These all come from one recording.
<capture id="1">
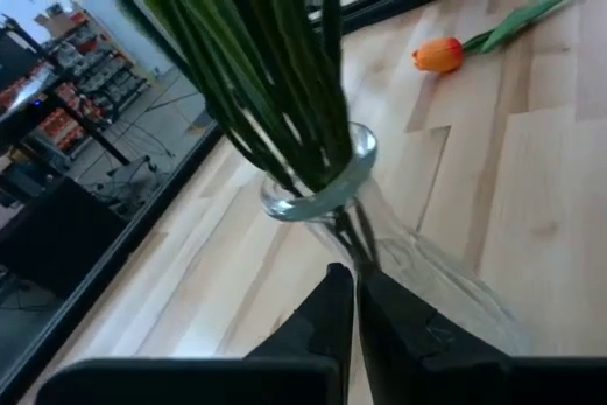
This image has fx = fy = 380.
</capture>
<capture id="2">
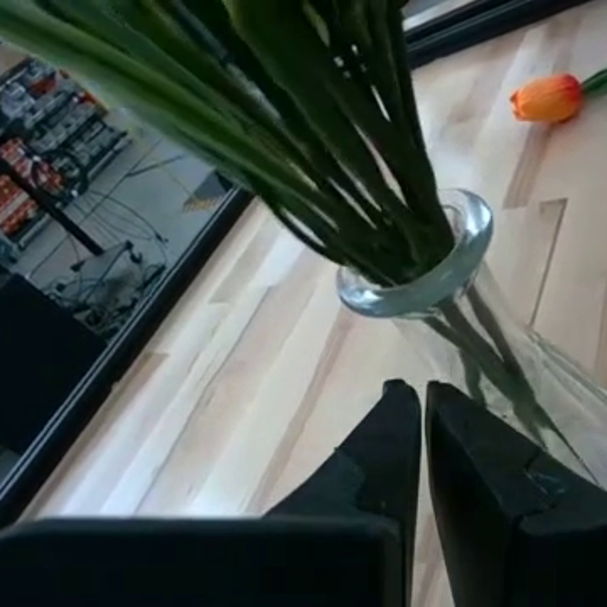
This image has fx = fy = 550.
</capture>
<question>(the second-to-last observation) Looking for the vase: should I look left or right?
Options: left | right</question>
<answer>right</answer>
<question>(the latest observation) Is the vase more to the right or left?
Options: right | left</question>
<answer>right</answer>
